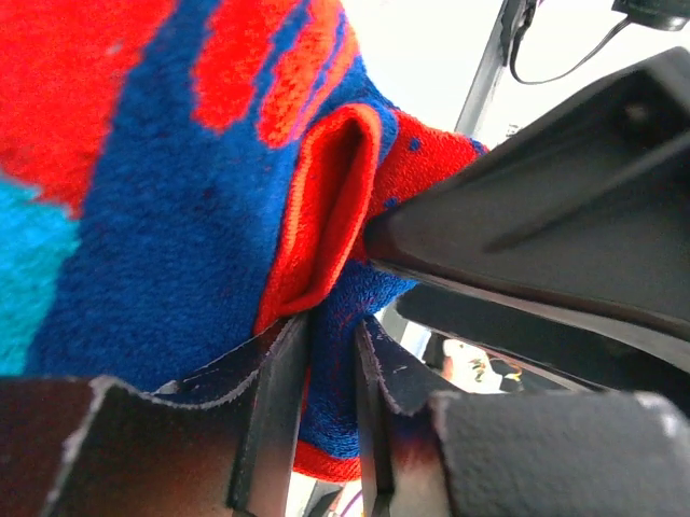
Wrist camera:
From the wrist camera view, is the towel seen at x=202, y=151 on the gripper's left side?
yes

